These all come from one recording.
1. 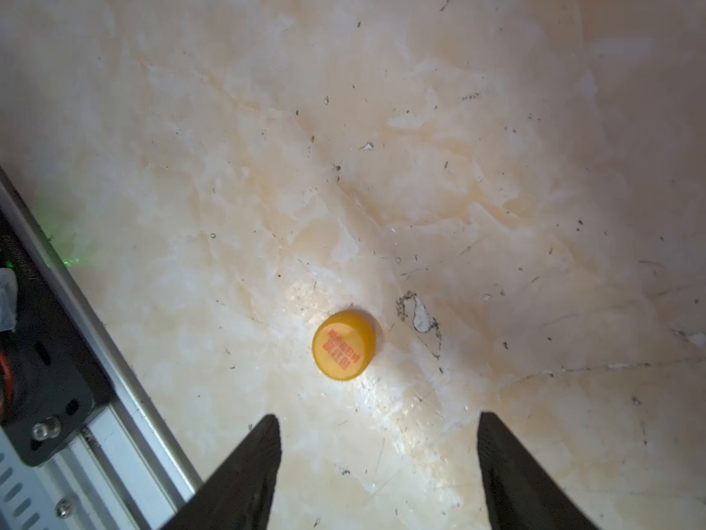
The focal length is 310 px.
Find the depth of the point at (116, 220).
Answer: 195 mm
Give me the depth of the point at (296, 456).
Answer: 169 mm
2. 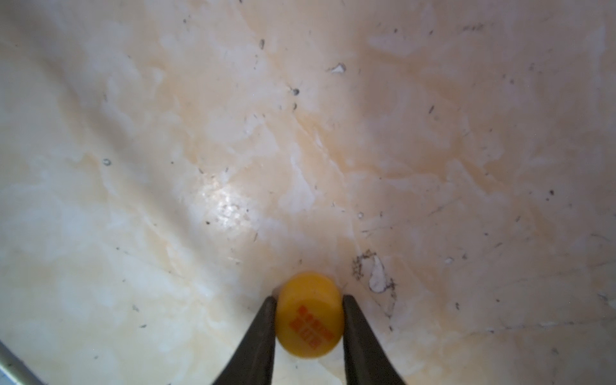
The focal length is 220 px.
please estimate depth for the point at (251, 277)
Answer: 95 mm
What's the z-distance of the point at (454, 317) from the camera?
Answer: 103 mm
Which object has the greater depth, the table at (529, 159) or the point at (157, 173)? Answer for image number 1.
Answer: the point at (157, 173)
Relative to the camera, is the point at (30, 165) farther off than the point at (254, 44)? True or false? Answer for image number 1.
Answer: true
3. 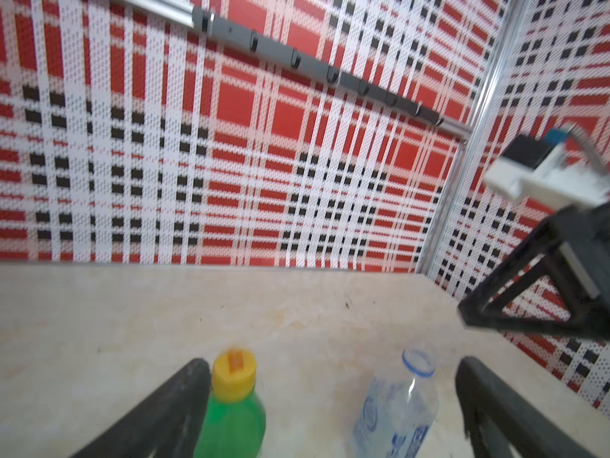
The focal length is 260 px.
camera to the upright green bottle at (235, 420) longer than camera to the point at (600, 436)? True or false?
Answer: false
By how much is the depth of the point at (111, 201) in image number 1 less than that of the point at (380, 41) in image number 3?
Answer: 384 mm
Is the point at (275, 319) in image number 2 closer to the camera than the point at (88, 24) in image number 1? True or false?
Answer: true
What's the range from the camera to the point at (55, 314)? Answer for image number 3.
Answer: 422 mm
